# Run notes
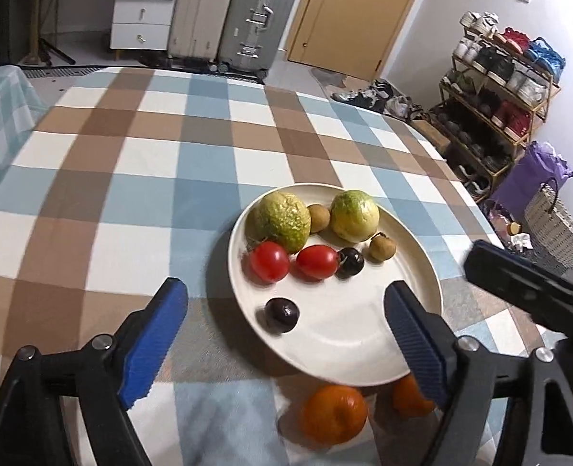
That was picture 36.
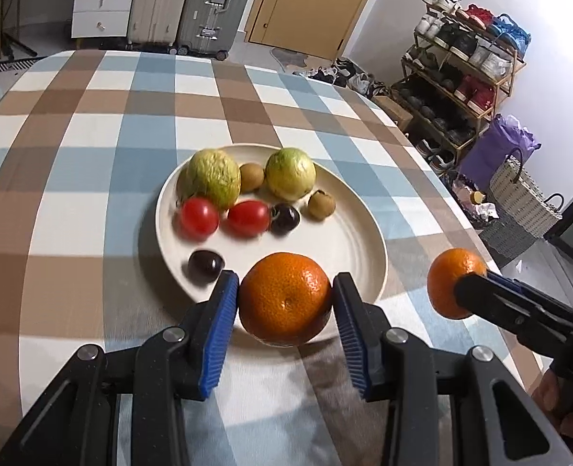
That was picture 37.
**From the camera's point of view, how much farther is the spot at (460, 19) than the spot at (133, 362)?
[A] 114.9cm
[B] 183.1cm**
A

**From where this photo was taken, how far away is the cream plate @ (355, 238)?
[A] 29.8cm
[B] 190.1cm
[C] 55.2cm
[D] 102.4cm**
A

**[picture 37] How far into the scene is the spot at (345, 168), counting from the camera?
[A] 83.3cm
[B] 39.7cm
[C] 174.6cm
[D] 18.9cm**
B

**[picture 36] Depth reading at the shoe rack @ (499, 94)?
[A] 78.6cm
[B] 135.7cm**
B

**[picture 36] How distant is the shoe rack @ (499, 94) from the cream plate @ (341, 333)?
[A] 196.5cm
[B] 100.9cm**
A

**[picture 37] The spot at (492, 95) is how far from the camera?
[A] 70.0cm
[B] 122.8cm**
B

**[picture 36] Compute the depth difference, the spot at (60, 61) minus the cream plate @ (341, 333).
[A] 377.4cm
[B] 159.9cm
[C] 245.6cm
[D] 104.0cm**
D

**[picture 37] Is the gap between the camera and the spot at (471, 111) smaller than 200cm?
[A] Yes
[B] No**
A

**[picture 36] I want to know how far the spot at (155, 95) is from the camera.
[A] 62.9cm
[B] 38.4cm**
B

